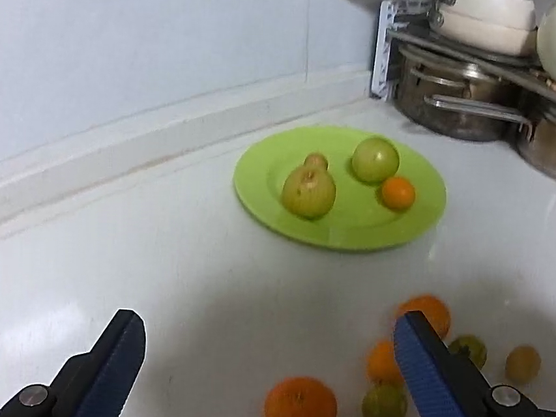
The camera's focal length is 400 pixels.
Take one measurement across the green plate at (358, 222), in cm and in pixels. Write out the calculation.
True size ≈ 21.5 cm
Edges: (236, 166), (443, 209)
Size in pixels = √((443 − 236)² + (209 − 166)²) = 211 px
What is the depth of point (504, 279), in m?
0.31
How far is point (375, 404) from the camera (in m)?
0.21
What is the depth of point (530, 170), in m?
0.47
